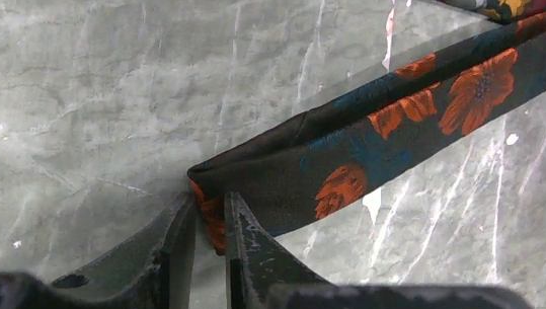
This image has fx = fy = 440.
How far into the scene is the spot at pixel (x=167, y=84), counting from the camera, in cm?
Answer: around 13.8 centimetres
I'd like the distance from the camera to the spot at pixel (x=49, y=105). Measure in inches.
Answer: around 4.8 inches
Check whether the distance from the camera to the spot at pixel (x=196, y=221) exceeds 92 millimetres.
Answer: yes
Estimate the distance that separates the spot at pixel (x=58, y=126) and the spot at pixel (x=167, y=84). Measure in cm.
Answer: around 3.6 centimetres
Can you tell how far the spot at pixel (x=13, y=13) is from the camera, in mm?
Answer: around 113 millimetres
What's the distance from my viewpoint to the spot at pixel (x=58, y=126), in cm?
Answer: around 12.5 centimetres
